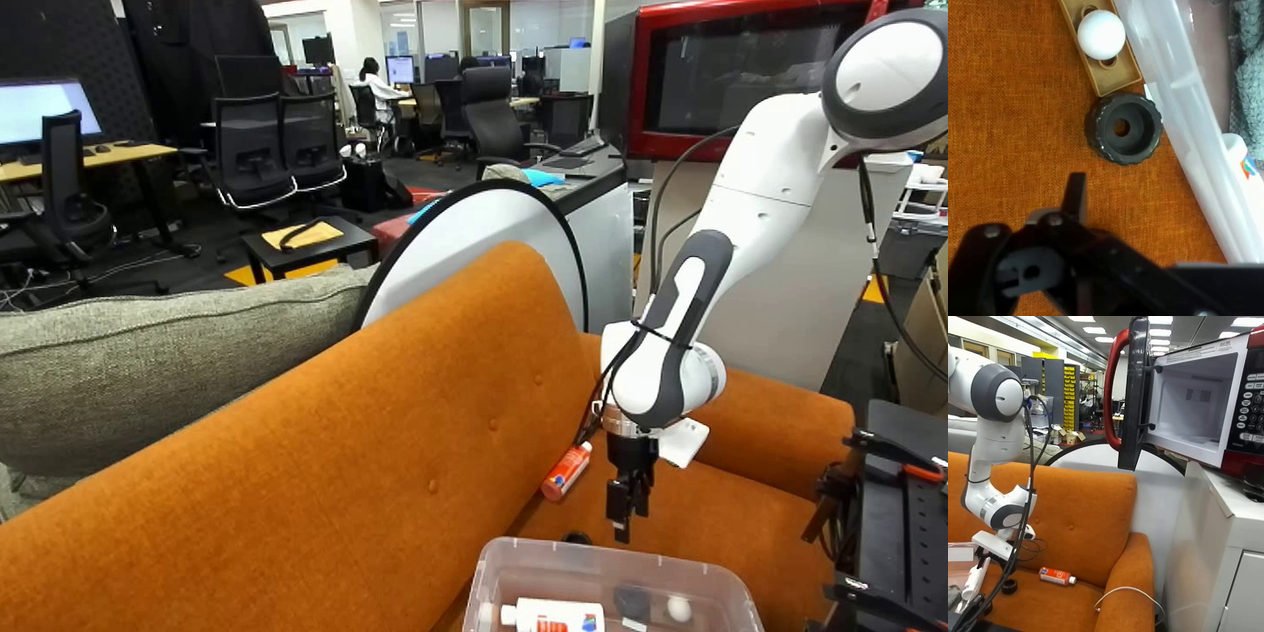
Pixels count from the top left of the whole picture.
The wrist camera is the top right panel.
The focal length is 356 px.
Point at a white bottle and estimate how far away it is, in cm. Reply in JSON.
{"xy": [1262, 205], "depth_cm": 27.8}
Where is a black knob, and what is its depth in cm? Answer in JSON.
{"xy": [1124, 128], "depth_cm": 30.6}
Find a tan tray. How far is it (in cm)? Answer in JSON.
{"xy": [1117, 78], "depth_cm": 30.3}
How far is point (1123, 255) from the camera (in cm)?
9.1
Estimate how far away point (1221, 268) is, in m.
0.097
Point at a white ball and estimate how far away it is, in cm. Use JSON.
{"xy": [1101, 35], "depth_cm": 26.2}
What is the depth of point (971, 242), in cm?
10.3
